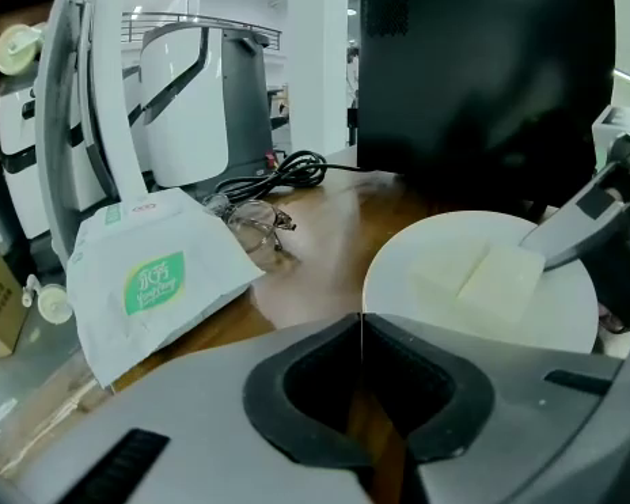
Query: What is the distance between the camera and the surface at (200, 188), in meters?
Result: about 1.157 m
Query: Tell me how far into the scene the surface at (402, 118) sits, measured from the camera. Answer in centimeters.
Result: about 25.2 cm
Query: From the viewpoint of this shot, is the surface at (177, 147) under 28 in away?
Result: no
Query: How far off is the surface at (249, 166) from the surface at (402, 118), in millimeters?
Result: about 1251 mm
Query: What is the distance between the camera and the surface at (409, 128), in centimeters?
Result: about 25.4 cm
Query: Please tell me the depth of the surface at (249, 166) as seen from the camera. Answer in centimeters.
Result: about 130.0 cm
